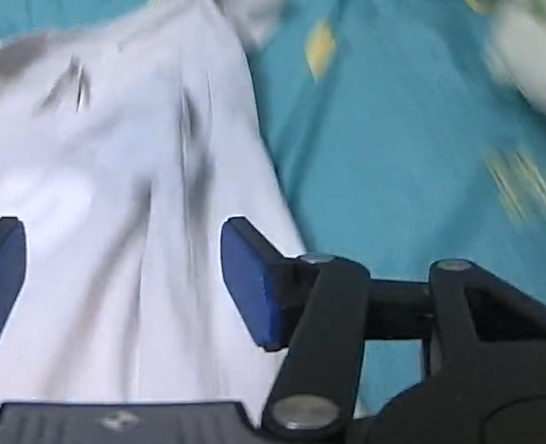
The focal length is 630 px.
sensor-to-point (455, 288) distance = 9.9 cm
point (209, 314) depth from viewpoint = 31.4 cm
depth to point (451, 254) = 33.4 cm
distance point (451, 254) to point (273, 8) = 24.4 cm
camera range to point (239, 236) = 14.0 cm
